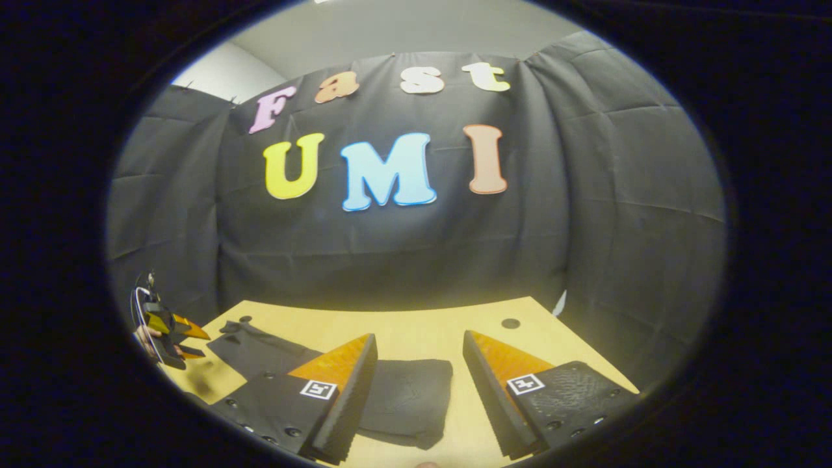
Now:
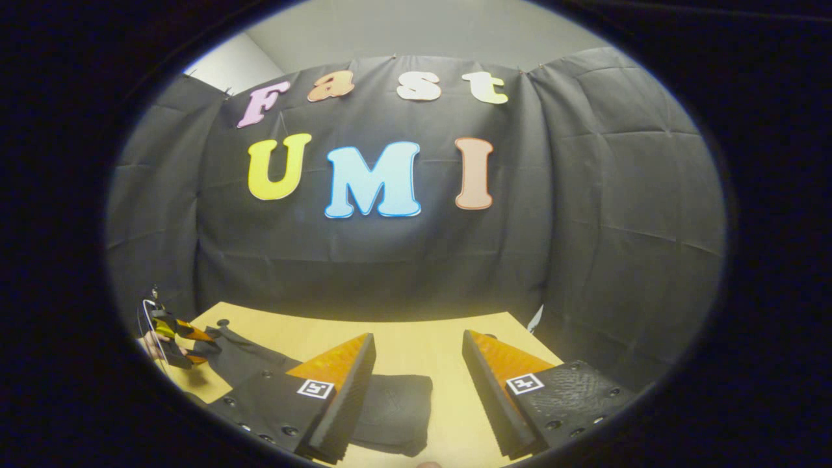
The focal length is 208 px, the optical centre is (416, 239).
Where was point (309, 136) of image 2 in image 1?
[322, 135]
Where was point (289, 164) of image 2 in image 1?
[304, 163]
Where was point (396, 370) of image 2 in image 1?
[417, 354]
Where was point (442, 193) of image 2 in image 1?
[456, 179]
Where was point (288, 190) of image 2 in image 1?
[306, 188]
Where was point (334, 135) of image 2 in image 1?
[345, 132]
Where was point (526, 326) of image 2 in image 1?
[551, 310]
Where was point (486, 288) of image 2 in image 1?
[508, 274]
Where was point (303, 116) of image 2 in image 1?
[313, 116]
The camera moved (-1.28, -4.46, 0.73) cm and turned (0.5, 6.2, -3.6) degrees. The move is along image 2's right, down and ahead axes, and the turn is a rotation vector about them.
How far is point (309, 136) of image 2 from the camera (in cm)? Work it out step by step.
Match in image 1: (322, 135)
Lens distortion: too large to triangulate
Depth ≈ 64.4 cm
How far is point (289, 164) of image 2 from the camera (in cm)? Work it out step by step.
Match in image 1: (304, 163)
Lens distortion: too large to triangulate
Depth ≈ 64.9 cm
